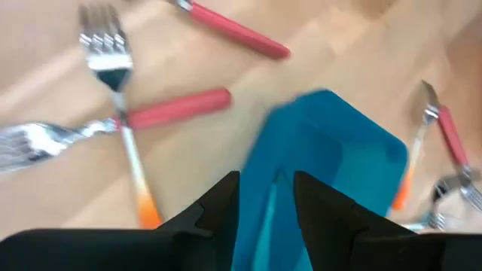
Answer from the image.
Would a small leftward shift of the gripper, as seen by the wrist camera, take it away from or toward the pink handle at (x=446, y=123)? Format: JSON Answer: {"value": "away from"}
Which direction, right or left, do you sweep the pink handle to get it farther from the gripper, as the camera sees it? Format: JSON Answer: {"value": "right"}
